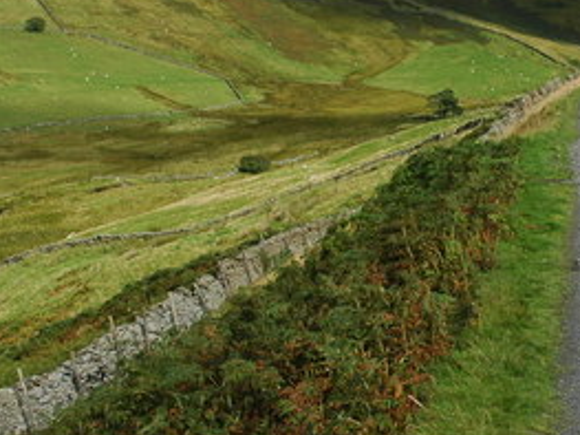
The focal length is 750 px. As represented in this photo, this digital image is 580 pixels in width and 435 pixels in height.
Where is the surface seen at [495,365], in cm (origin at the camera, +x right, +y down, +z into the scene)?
(342, 246, 1217)

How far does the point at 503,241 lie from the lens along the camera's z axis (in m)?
19.3

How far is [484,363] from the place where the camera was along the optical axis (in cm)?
1230

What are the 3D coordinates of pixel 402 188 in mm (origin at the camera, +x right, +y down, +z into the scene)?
(3690, -928, 24066)

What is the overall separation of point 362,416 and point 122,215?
206 feet

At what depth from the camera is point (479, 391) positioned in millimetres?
11316

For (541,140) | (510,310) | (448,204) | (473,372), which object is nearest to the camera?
(473,372)

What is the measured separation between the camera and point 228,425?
31.3ft

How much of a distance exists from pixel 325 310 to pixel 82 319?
2812 centimetres

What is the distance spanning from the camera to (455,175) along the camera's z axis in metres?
22.2

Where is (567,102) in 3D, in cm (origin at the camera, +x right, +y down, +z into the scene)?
(2021, -834, 5189)

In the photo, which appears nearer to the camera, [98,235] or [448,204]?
[448,204]

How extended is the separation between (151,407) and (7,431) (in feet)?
54.8

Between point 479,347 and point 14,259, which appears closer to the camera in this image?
point 479,347

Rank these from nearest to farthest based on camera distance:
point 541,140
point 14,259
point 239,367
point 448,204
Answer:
point 239,367 < point 448,204 < point 541,140 < point 14,259

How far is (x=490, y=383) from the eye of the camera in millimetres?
11603

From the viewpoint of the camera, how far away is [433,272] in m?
15.0

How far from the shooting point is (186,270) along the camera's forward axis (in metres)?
38.1

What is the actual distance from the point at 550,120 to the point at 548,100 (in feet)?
43.2

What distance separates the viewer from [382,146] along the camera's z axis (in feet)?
229

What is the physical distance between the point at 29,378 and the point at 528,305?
67.0 ft

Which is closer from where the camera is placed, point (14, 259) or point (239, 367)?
point (239, 367)

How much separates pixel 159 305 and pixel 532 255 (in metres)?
19.5
